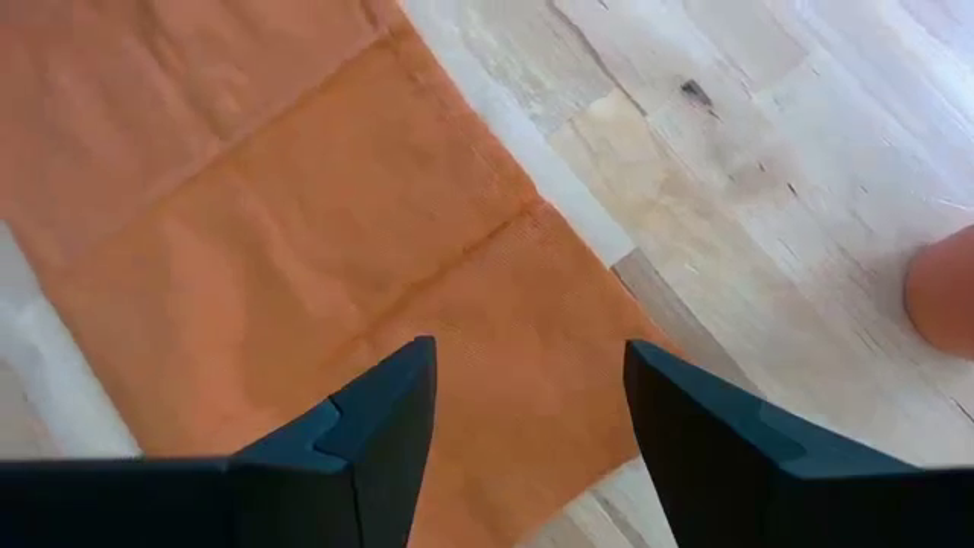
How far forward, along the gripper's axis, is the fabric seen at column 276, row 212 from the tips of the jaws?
5.7 inches
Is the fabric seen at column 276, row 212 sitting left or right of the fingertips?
left
